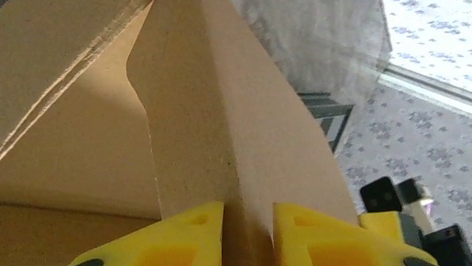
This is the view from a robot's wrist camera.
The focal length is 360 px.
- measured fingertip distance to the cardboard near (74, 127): 15.6 centimeters
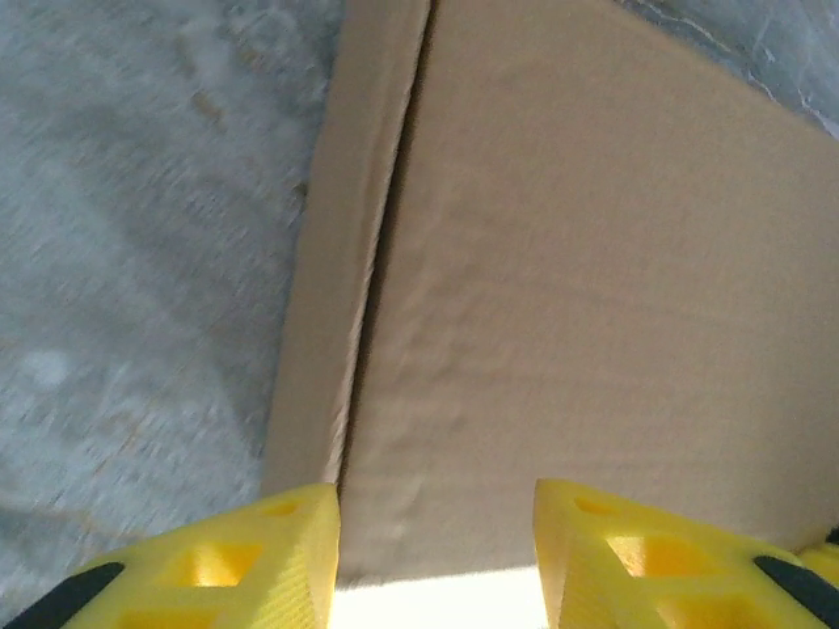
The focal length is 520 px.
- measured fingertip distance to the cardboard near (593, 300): 8.7 centimeters
